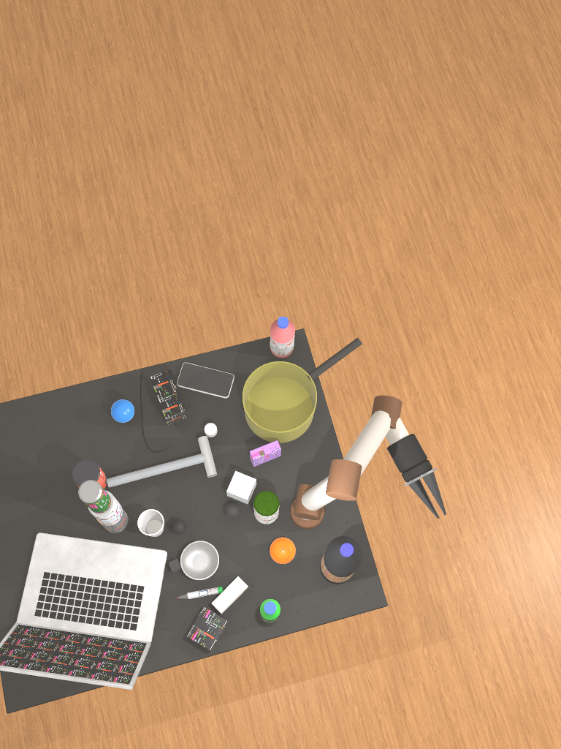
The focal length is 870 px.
Tell me how far into the scene the box at (265, 453) sits, measured from the camera. Spell it out. Two hundred thirty-one centimetres.
Tell me how far into the scene the block at (229, 595) sits, measured from the camera. Spell it out. Two hundred twenty-three centimetres.
Tell me how far into the scene the bowl at (199, 560) sits, measured from the camera. Spell it out. Two hundred twenty-eight centimetres.
Tell me how far into the scene the spot at (60, 556) sits, measured from the camera. Spell it out. Two hundred twenty-seven centimetres.
Tell me how far into the scene the spot at (98, 471) sits, measured from the camera. Spell it out. Two hundred twenty-five centimetres.
Tell me how far into the scene the spot at (274, 329) sits, measured from the camera. Spell it out. Two hundred thirty-six centimetres.
Where along the depth axis is the spot at (478, 727), counting from the camera? Spell it out. Two hundred ninety-three centimetres.
Distance from camera: which is greater, the spot at (302, 550) or the spot at (497, 410)? The spot at (497, 410).
